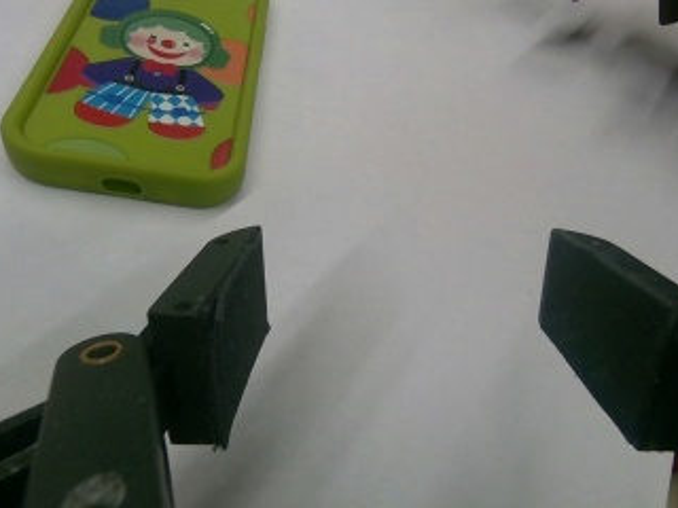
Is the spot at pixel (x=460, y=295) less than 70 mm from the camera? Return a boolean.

false

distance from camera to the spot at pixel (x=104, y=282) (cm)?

In this image, the depth of the spot at pixel (x=104, y=282) is roughly 14.3 cm.

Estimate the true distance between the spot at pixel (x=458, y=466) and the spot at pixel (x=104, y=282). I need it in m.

In the real scene, the spot at pixel (x=458, y=466) and the spot at pixel (x=104, y=282) are separated by 0.121 m, point to point.

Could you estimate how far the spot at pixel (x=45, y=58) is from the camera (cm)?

The camera sees the spot at pixel (x=45, y=58) at a depth of 17.0 cm.

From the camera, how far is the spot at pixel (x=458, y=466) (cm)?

The spot at pixel (x=458, y=466) is at a depth of 13.7 cm.

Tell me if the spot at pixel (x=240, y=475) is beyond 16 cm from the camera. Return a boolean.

false

